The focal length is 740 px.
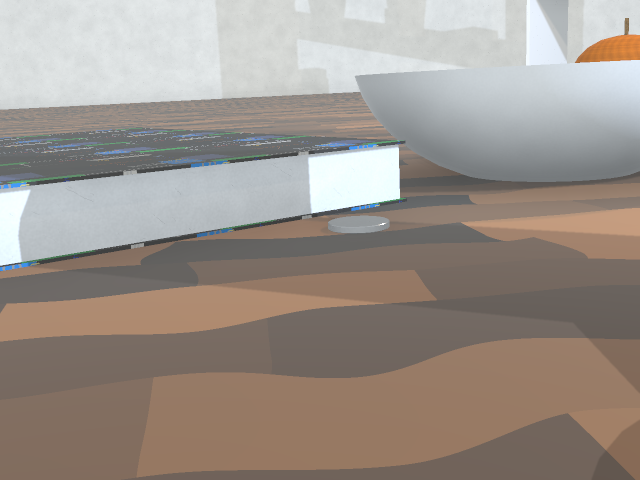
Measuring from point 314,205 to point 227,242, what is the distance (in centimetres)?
4.4

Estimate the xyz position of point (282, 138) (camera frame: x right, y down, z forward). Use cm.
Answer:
(-1.5, -4.1, 29.8)

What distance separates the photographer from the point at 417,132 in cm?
29.0

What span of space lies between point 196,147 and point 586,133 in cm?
13.9

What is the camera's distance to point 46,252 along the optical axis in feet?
0.64

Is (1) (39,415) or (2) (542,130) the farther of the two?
(2) (542,130)

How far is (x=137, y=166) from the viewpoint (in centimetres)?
21.3

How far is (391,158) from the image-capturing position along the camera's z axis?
0.26 meters

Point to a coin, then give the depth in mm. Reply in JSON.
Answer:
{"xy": [358, 224], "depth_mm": 214}

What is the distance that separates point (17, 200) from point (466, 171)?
181mm

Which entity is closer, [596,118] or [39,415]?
[39,415]

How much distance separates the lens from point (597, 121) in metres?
0.25

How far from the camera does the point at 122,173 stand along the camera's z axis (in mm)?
201

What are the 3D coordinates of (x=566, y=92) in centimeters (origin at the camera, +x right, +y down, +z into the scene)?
(8.1, -4.9, 24.5)

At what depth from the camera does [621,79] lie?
0.791ft

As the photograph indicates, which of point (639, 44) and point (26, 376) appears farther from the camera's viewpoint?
point (639, 44)

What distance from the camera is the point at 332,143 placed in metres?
0.26
